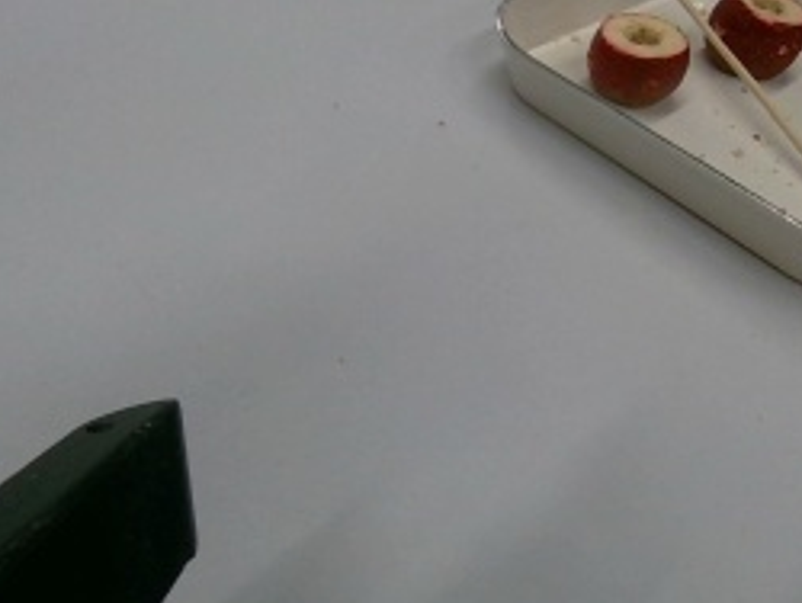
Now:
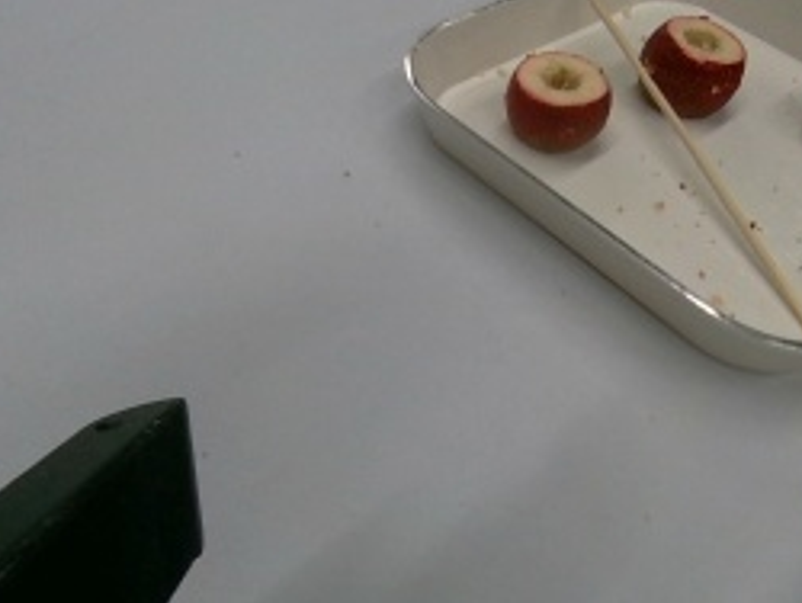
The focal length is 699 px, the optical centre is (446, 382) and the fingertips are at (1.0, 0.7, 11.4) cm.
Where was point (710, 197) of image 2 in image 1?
[785, 145]
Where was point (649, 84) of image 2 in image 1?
[720, 46]
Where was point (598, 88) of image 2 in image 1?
[678, 43]
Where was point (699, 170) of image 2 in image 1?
[773, 120]
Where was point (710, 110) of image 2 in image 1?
[775, 72]
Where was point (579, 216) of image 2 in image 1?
[671, 148]
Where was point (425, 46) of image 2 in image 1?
[510, 7]
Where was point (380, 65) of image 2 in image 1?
[464, 29]
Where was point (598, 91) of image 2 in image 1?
[679, 46]
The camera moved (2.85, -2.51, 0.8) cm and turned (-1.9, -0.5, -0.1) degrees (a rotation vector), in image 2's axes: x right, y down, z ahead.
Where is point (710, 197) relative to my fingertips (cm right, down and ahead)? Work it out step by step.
Match in image 1: (785, 145)
Lens distortion: small
With the camera's turn undone = (785, 145) rotated by (1.9, 0.5, 0.1) degrees = (797, 118)
Shift in x = 797 − 710 = 87 px
Pixels from centre = 797 − 446 = 351 px
Depth = (focal length × move right − pixels from centre × move ahead) / shift = (699 × 2.85 − 351 × 0.8) / 87 = (1992.15 − 280.8) / 87 = 1711.35 / 87 = 19.7 cm
Right of the camera = (x − centre x) × depth / focal length = (710 − 446) × 19.7 / 699 = 7.4 cm
Down from the camera = (y − centre y) × depth / focal length = (197 − 382) × 19.7 / 699 = -5.2 cm
Offset = (right, down, depth) − fingertips = (7.4, -5.2, 19.7) − (1.0, 0.7, 11.4) = (6.4, -5.9, 8.3) cm
If I closed now, would that point be between the fingertips? no
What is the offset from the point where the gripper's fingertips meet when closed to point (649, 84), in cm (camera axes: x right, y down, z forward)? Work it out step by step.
Match in image 1: (720, 46)
Lens distortion: small
With the camera's turn undone = (720, 46) rotated by (1.9, 0.5, 0.1) degrees = (732, 16)
Shift in x = 732 − 649 = 83 px
Pixels from centre = 732 − 446 = 286 px
Depth = (focal length × move right − pixels from centre × move ahead) / shift = (699 × 2.85 − 286 × 0.8) / 83 = (1992.15 − 228.8) / 83 = 1763.35 / 83 = 21.2 cm
Right of the camera = (x − centre x) × depth / focal length = (649 − 446) × 21.2 / 699 = 6.2 cm
Down from the camera = (y − centre y) × depth / focal length = (84 − 382) × 21.2 / 699 = -9.0 cm
Offset = (right, down, depth) − fingertips = (6.2, -9.0, 21.2) − (1.0, 0.7, 11.4) = (5.2, -9.7, 9.8) cm
If I closed now, would that point be between the fingertips? no
